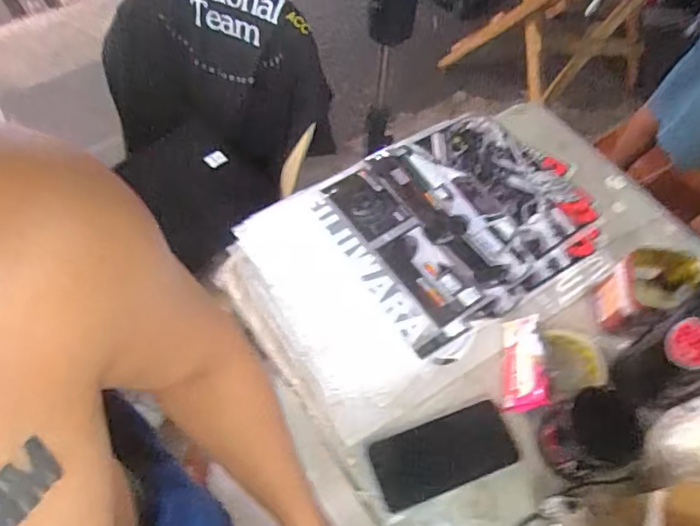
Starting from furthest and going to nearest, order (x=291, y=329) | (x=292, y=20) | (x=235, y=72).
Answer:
(x=235, y=72), (x=292, y=20), (x=291, y=329)

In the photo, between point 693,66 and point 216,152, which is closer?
point 216,152

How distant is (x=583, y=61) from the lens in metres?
1.91

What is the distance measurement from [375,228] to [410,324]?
0.15 metres

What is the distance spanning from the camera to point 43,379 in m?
0.20

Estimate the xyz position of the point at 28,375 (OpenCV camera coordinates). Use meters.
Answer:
(-0.113, 0.039, 0.190)

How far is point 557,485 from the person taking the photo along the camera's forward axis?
0.61 metres

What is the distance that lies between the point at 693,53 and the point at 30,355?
1502mm

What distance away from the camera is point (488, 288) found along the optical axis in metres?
0.74

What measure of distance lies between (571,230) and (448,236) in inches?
7.30

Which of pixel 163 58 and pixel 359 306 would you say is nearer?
pixel 359 306

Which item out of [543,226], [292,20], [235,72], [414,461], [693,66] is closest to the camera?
[414,461]

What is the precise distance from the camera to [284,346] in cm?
68.0

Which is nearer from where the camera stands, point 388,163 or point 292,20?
point 388,163

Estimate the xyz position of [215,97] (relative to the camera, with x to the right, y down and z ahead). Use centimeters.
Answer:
(-26.5, -32.8, 107.5)

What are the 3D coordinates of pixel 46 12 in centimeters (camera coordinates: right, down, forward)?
(-129.2, -106.5, 231.1)

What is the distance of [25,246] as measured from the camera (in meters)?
0.19

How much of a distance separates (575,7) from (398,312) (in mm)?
2279

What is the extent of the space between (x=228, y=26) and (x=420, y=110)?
1.30 m

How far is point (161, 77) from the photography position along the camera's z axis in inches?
42.05

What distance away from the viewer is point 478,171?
2.766 feet

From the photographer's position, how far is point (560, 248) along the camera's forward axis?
784mm

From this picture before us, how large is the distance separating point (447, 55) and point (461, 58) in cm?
6.0
